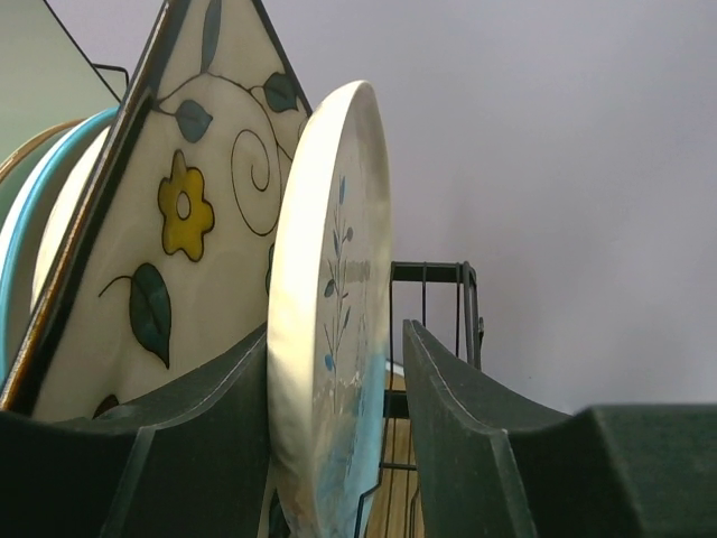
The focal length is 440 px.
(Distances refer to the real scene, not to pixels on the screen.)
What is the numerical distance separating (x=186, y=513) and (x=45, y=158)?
133mm

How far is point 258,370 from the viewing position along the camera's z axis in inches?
4.36

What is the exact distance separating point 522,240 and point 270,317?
0.35 meters

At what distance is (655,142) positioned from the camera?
1.039 feet

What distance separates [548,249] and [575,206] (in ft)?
0.17

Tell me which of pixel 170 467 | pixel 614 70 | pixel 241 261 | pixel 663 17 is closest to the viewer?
pixel 170 467

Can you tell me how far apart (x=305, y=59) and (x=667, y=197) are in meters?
0.33

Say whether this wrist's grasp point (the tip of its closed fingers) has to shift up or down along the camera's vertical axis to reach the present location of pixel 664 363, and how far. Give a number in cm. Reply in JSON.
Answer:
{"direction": "down", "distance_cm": 6.7}

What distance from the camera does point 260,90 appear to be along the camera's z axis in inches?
7.65

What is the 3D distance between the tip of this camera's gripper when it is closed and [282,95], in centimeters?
12.8

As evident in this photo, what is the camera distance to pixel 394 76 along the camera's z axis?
0.38 meters

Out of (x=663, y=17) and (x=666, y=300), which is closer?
(x=663, y=17)

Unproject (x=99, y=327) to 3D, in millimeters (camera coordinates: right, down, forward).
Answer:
(-59, 12, 99)

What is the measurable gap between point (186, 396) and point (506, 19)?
340mm

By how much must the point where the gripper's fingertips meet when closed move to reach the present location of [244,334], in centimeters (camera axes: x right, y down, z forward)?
(-4.2, 0.6, 3.1)

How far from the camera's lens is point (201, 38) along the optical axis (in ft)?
0.48

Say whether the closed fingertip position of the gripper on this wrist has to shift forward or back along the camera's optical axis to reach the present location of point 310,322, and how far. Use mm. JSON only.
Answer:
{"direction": "back", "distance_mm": 32}

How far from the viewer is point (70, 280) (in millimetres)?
89

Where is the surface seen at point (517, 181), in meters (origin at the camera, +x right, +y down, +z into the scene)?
(0.137, -0.082, 0.385)

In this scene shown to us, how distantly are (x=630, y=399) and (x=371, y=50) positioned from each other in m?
0.43

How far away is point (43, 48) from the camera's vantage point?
7.60 inches

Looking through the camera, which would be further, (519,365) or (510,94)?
(519,365)

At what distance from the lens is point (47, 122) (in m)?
0.20

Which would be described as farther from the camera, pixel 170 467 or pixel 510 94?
pixel 510 94

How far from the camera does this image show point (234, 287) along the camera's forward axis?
0.17m

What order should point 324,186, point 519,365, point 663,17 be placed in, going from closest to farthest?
1. point 324,186
2. point 663,17
3. point 519,365

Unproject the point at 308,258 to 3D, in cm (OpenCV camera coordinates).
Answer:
(-1.5, -0.4, 12.1)
